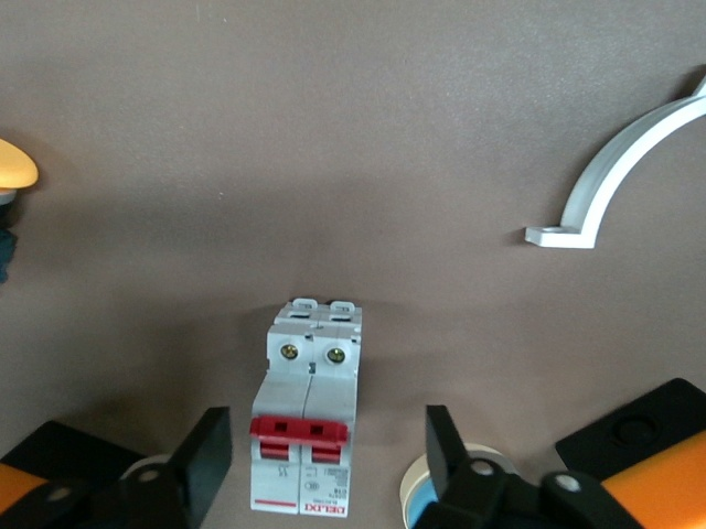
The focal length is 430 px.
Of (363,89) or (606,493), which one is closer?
(606,493)

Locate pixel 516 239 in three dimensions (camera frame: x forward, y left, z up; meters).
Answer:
(0.190, -0.072, 0.012)

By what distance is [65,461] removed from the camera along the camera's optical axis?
20.7 centimetres

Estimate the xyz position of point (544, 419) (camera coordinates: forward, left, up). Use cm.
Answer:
(21.3, -9.5, -7.7)

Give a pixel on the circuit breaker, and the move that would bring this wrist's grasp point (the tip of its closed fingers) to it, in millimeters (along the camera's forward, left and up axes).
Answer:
(306,414), offset (-20, 6, 10)

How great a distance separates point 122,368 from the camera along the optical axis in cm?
21.4

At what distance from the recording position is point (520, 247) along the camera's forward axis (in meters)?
0.191

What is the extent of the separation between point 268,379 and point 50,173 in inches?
5.44

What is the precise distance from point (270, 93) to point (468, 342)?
143 millimetres

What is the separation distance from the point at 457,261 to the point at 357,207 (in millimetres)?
51

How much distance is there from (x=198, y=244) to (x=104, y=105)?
0.231 ft

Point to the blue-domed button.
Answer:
(429, 489)

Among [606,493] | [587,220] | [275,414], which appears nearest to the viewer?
[606,493]

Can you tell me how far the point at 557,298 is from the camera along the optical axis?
0.197m

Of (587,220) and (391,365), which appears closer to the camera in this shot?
(587,220)

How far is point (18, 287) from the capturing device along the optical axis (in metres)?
0.205

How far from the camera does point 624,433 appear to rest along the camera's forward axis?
7.78 inches

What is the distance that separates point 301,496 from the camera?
15.1 centimetres

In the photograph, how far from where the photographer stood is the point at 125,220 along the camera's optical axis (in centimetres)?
19.5
